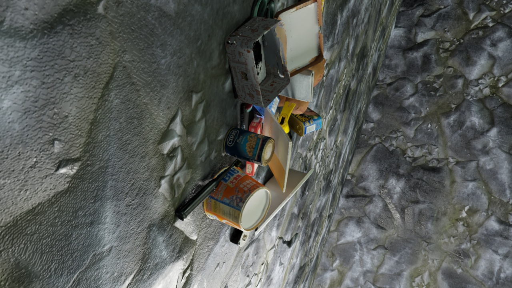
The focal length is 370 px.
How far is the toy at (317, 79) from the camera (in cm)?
113.9
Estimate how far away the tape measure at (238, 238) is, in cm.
114.2
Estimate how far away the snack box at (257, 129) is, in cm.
103.2
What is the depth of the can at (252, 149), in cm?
92.2
